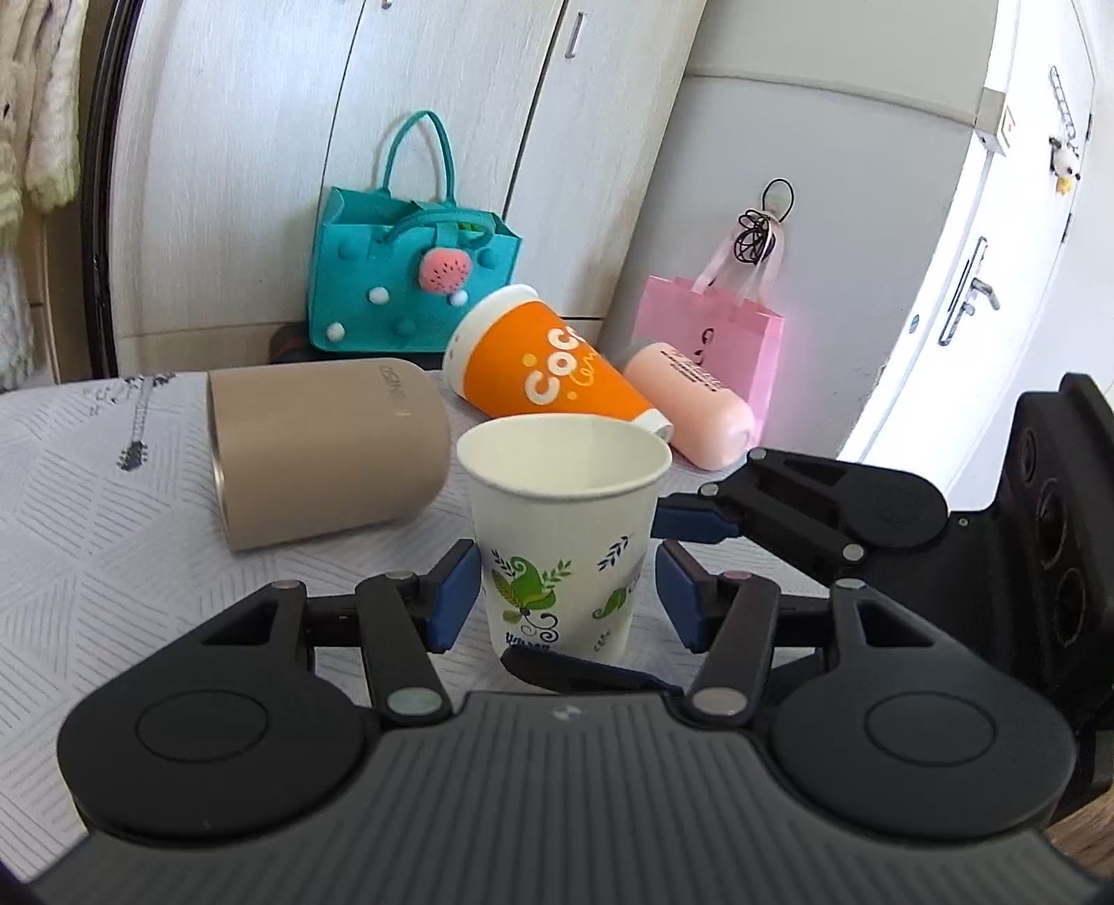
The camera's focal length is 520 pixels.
Find the depth of the teal felt bag at column 411, row 271. Report lengths in m. Roughly is fine. Answer can't see it if you can't see it. 0.67 m
Find a white paper cup. Give the pixel, then the depth in m. Answer can't see it if you can't see it. column 565, row 528, 0.13 m
Where in the image can you see the pink bottle? Answer can't see it if you can't see it. column 697, row 404
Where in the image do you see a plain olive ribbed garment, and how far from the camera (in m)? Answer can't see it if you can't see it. can't see it
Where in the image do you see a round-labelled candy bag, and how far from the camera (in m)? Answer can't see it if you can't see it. can't see it
What's the range from the camera to the pink gift bag at column 723, row 327 in m? Roughly is fine. Answer can't see it if you can't see it. 0.89 m
